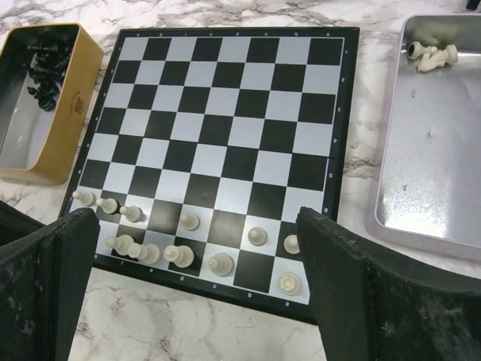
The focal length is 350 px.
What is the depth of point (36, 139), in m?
0.434
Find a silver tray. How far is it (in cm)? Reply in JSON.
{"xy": [456, 203], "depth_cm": 28.3}
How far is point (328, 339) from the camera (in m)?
0.113
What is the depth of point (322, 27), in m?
0.353
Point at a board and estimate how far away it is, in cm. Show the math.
Pixel: (213, 142)
Edges: (184, 290), (237, 28)
Size in pixels = √((237 - 184)² + (290 - 28)²) = 267 px
Physical size ≈ 28.0 cm
Distance from the camera = focal length × physical size / size in pixels = 350 × 28.0 / 267 = 36.7 cm
